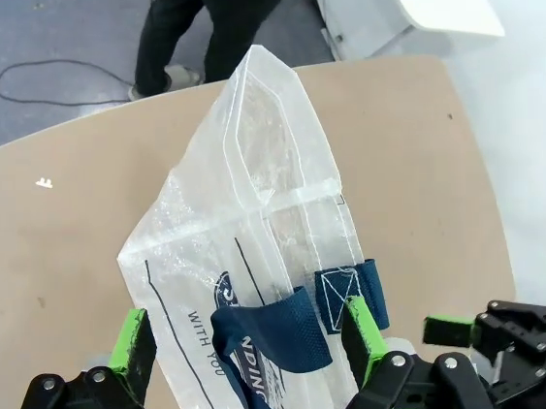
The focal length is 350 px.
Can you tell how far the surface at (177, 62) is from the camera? 1372 mm
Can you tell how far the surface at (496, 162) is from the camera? 1124 mm
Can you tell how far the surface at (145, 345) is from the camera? 120 mm
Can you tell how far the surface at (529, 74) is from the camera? 899 mm
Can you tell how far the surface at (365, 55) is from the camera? 1514 mm
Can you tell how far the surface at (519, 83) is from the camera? 947 mm
